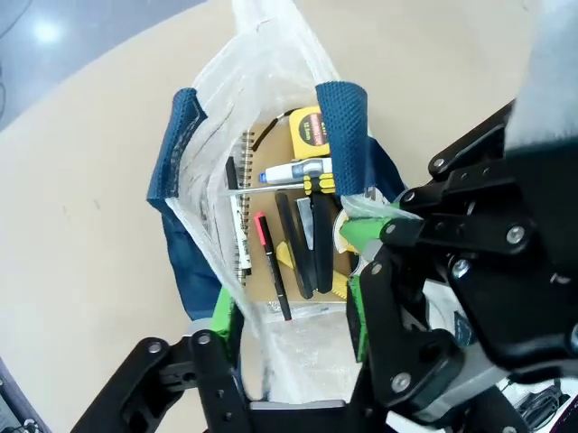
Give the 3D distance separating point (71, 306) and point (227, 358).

~42.1 cm

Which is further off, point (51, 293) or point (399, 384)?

point (51, 293)

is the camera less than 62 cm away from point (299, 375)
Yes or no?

yes

